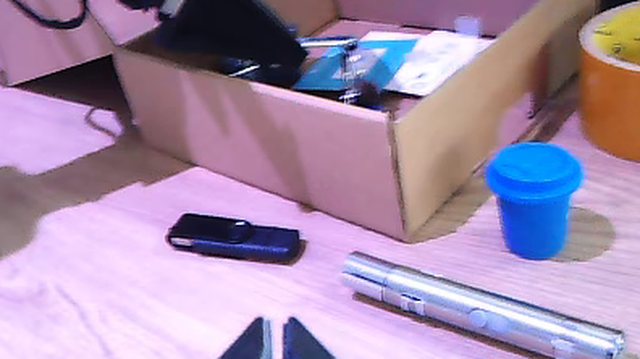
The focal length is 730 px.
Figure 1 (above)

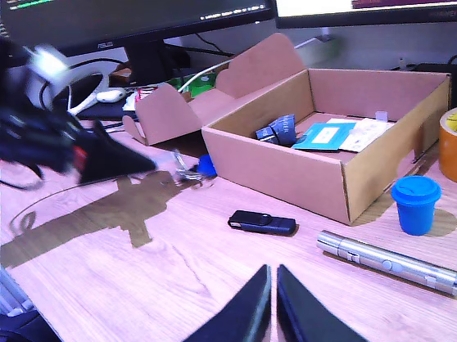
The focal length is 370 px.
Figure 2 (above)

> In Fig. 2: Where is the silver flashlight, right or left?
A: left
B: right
B
